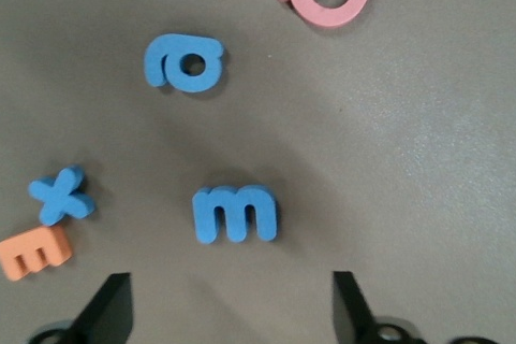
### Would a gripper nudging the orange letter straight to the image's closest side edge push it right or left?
Left

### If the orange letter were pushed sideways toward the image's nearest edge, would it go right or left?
Left

